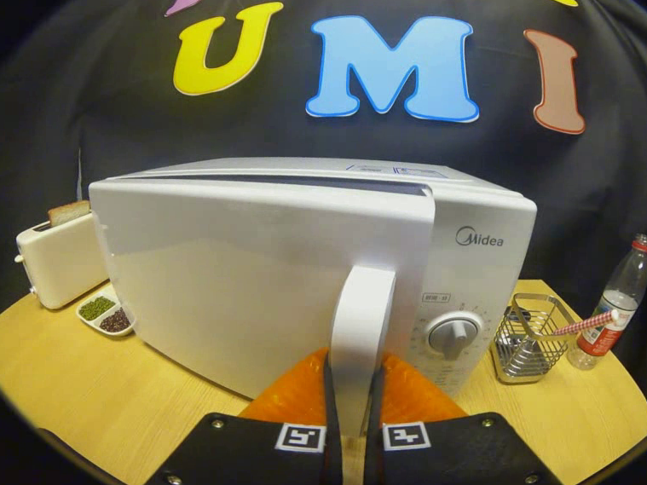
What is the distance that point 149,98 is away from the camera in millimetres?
546

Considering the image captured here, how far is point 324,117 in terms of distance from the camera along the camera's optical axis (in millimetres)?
496

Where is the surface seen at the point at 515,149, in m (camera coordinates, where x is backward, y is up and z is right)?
(-0.405, 0.202, 0.352)

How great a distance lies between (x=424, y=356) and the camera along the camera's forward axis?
184mm

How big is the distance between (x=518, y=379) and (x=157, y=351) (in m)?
0.434

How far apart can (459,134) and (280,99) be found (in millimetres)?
363

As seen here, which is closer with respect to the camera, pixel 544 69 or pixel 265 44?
pixel 544 69

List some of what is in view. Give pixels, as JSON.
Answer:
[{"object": "wire mesh basket", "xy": [525, 342]}, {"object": "cream toaster", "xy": [60, 264]}, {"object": "light wooden desk", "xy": [82, 402]}, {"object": "clear plastic bottle", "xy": [618, 301]}, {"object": "white microwave oven", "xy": [312, 264]}]

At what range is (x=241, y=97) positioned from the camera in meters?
0.517

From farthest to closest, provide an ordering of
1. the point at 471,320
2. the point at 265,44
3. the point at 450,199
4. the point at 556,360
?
1. the point at 265,44
2. the point at 556,360
3. the point at 471,320
4. the point at 450,199

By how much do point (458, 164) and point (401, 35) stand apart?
1.084 feet

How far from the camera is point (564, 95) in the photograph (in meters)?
0.317

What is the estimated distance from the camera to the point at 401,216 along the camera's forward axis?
108 millimetres

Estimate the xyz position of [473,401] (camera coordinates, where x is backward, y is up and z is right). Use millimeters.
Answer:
(-214, -191, 149)

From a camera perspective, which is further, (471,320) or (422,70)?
(422,70)

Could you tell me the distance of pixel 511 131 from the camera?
1.297ft

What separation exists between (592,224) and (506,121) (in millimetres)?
311

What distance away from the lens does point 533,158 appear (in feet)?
1.304
